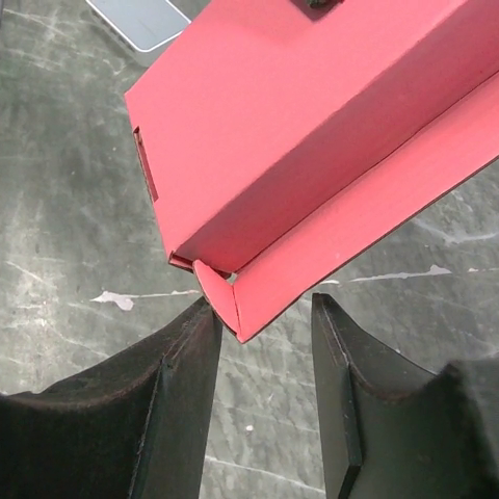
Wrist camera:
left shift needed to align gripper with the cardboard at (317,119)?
nope
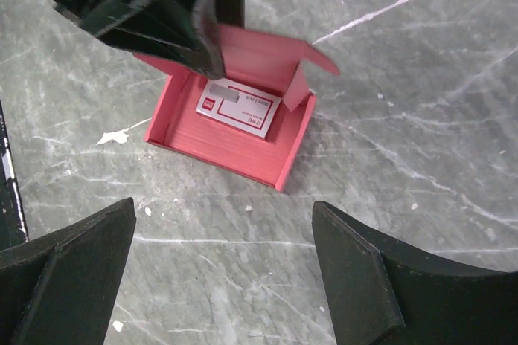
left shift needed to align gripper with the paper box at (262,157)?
nope
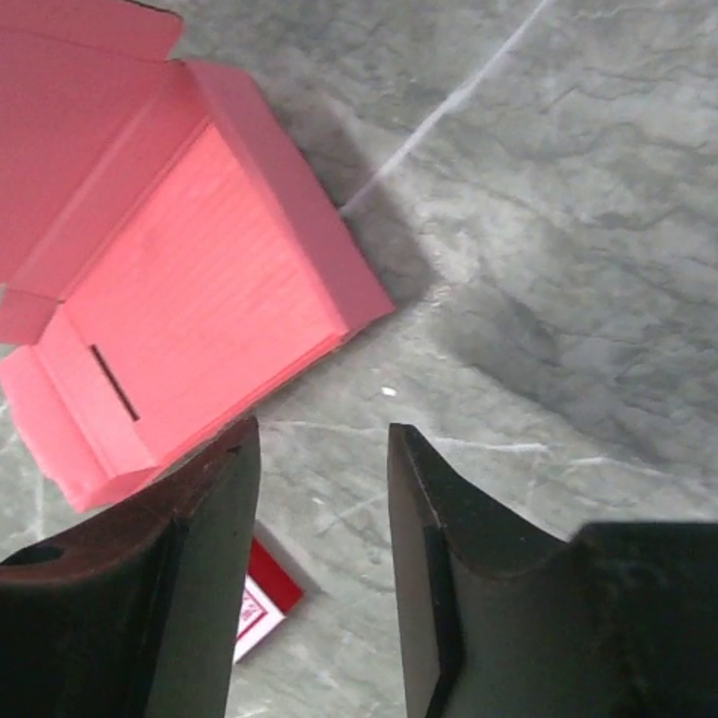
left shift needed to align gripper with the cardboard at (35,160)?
yep
